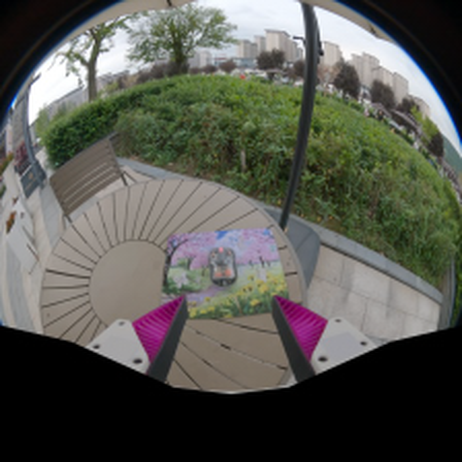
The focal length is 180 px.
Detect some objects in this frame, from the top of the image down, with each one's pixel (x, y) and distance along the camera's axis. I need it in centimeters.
computer mouse: [221, 260], 39.2 cm
colorful floral mouse pad: [234, 273], 37.5 cm

